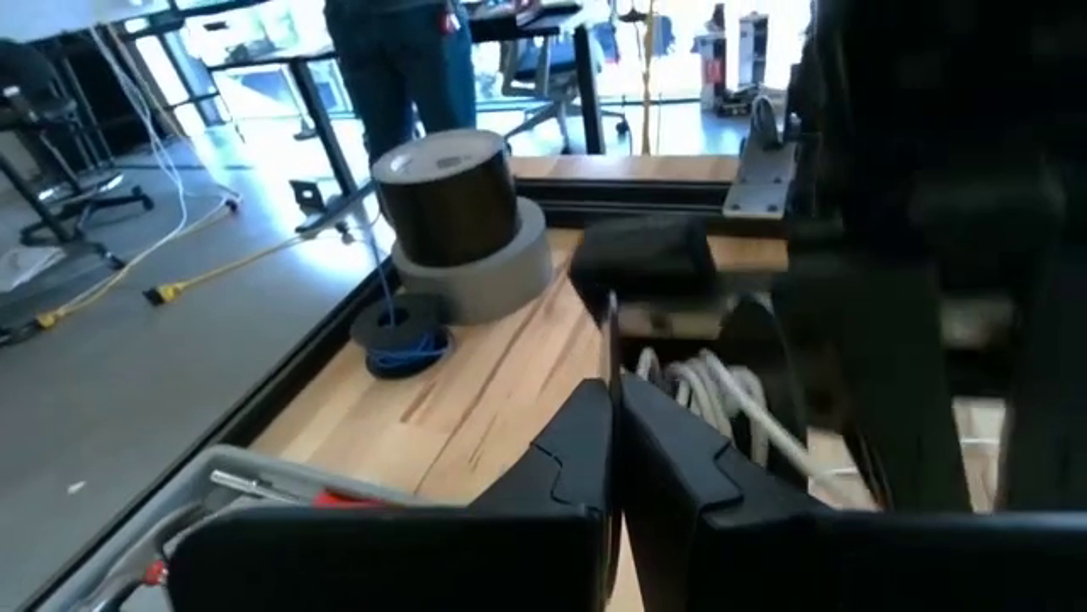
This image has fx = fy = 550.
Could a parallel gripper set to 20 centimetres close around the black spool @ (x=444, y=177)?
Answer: yep
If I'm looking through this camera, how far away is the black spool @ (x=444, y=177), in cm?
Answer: The distance from the camera to the black spool @ (x=444, y=177) is 39.5 centimetres.
